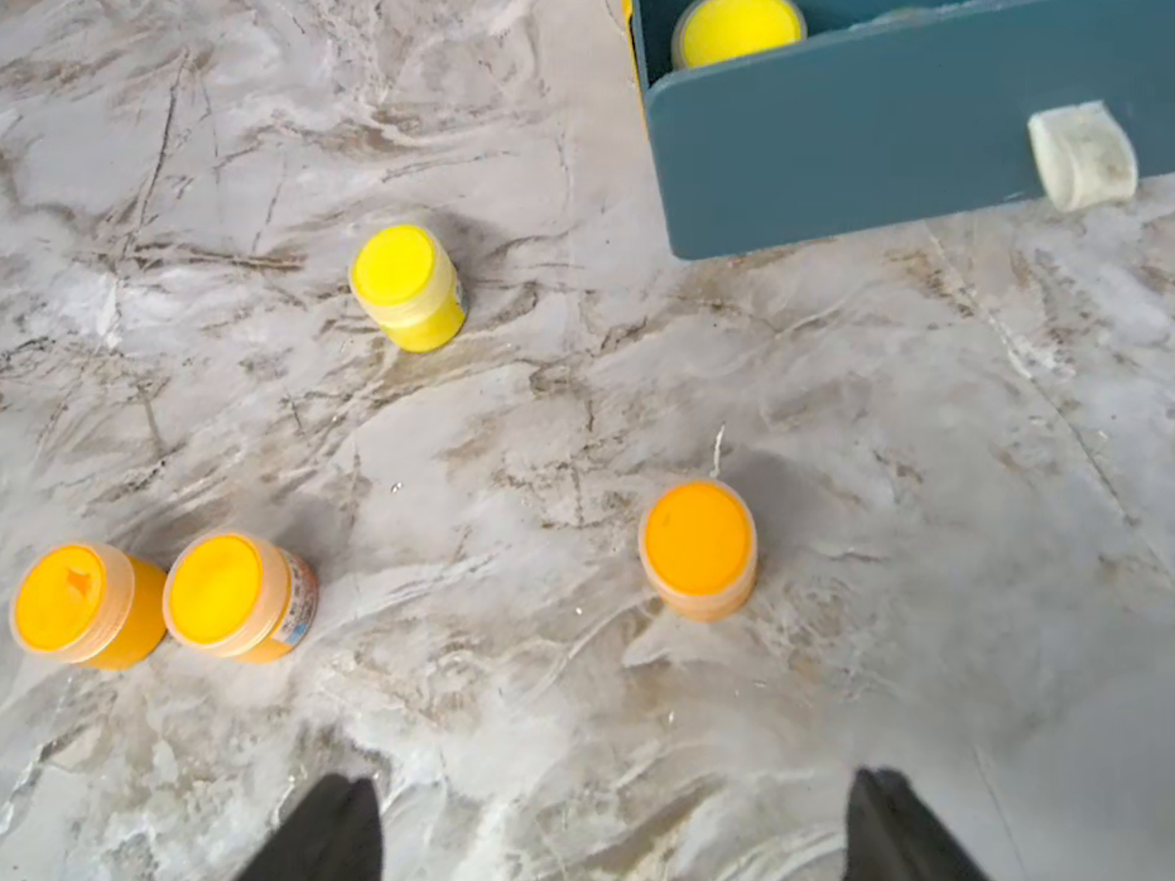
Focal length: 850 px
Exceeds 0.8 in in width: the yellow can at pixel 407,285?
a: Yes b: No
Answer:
a
